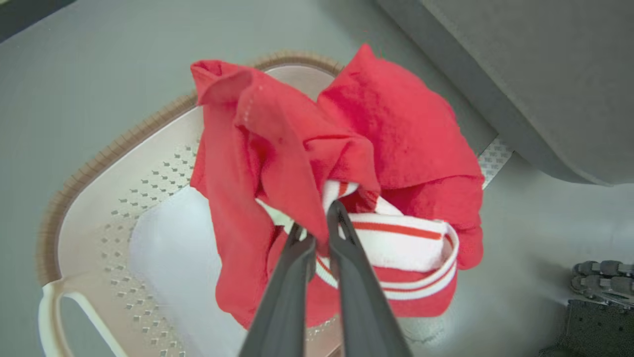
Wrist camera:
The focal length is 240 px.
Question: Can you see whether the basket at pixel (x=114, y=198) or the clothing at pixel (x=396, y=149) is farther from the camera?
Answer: Of the basket at pixel (x=114, y=198) and the clothing at pixel (x=396, y=149), the one sitting further away is the basket.

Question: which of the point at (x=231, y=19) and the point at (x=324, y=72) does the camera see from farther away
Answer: Between the point at (x=231, y=19) and the point at (x=324, y=72), the greater distance from the camera belongs to the point at (x=231, y=19).

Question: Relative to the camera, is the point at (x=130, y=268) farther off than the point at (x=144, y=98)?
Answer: no

